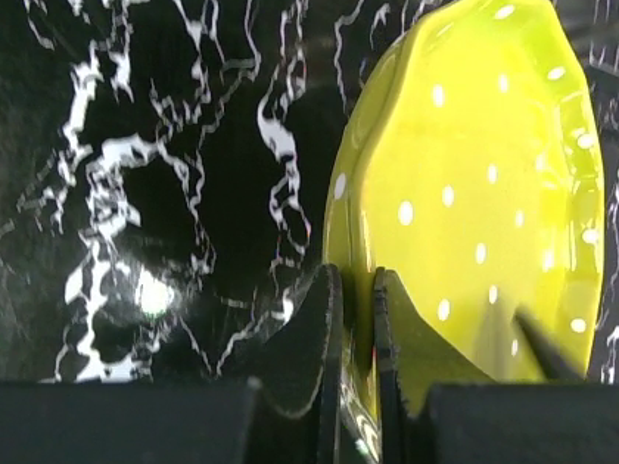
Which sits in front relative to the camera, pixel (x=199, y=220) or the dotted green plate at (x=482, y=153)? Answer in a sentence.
The nearer to the camera, of pixel (x=199, y=220) and the dotted green plate at (x=482, y=153), is the dotted green plate at (x=482, y=153).
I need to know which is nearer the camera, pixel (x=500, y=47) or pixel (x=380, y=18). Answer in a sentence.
Depth-wise, of pixel (x=500, y=47) and pixel (x=380, y=18), the nearer is pixel (x=500, y=47).
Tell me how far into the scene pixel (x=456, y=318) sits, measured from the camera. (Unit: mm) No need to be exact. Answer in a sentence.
The photo places pixel (x=456, y=318) at a depth of 204 millimeters.
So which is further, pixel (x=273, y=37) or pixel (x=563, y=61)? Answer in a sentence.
Of pixel (x=273, y=37) and pixel (x=563, y=61), the one with the larger depth is pixel (x=273, y=37).
